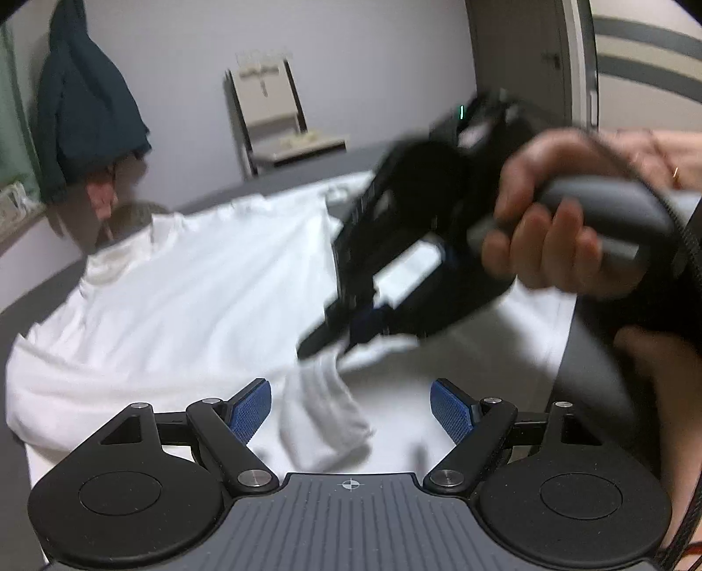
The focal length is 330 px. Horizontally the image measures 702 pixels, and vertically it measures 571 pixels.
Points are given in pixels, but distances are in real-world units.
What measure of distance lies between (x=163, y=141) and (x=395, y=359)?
175.1 cm

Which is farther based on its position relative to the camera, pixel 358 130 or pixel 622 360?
pixel 358 130

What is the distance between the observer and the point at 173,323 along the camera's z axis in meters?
0.288

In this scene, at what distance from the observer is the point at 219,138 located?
1.528 meters

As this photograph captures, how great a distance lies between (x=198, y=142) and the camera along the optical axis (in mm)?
1469

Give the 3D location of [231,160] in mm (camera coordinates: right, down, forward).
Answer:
(-678, -815, 1628)

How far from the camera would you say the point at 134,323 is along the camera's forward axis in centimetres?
29.8

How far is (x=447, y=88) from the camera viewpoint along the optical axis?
7.521ft

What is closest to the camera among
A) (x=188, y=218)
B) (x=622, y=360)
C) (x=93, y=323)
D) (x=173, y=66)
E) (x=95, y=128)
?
(x=622, y=360)

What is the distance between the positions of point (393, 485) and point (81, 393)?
30.7 centimetres

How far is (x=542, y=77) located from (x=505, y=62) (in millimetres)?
366

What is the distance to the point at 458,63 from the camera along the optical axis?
2.233 m

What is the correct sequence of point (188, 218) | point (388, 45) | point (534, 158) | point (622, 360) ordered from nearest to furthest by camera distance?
point (534, 158) → point (622, 360) → point (188, 218) → point (388, 45)

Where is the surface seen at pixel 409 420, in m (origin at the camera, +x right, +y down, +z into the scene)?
(0.033, 0.065, 0.182)

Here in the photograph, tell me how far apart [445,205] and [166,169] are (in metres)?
1.768

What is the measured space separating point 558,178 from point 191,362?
10.74 inches

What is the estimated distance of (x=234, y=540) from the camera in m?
0.044

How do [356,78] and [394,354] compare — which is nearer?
[394,354]

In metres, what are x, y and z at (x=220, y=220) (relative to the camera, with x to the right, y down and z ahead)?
(-0.202, -0.132, 0.467)

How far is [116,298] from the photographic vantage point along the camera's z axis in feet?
1.146

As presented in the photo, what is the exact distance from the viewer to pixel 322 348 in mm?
200

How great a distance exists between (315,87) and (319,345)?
203.5cm

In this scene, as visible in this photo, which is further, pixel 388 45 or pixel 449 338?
pixel 388 45
